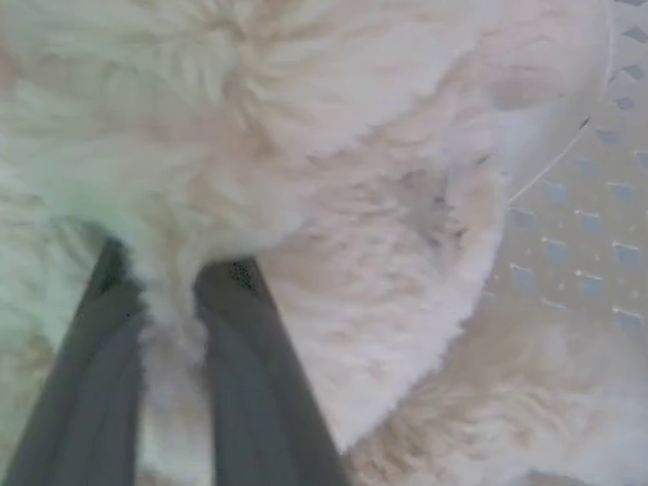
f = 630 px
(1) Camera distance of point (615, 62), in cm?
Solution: 20.7 cm.
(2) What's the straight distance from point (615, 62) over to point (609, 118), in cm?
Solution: 1.7 cm.
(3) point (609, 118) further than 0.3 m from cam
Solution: No.
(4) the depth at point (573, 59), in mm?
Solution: 207 mm.
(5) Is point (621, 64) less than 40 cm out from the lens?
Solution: Yes.
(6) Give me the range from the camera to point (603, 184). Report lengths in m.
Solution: 0.208 m.
